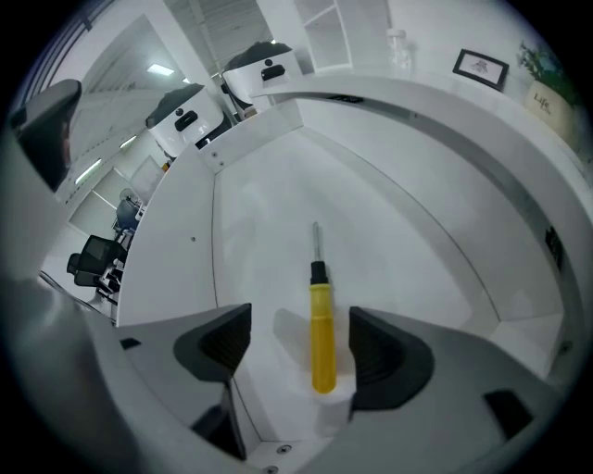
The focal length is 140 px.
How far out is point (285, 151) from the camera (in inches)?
11.06

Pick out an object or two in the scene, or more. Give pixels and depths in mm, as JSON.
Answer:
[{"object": "yellow-handled screwdriver", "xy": [321, 338], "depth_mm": 100}, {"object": "open drawer", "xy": [259, 204], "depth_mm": 221}]

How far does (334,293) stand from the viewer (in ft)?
0.43

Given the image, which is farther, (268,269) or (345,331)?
(268,269)

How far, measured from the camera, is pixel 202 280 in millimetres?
161

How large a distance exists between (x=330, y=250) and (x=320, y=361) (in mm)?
107

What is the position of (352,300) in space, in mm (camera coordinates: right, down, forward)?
(52, 58, 121)

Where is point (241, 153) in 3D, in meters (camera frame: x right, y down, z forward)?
(-0.154, -0.235, 0.331)

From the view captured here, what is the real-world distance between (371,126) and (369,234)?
14.5 cm

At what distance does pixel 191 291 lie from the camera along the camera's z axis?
0.14m

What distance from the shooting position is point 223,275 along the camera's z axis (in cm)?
17.9

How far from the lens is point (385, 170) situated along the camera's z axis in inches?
6.64

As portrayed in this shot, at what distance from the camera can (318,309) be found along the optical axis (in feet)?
0.37

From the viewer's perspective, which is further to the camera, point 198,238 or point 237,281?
point 198,238

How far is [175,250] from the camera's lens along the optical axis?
0.454 feet

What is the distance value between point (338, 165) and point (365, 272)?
176mm

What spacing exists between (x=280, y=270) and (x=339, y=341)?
95 millimetres

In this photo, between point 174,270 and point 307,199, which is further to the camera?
point 307,199
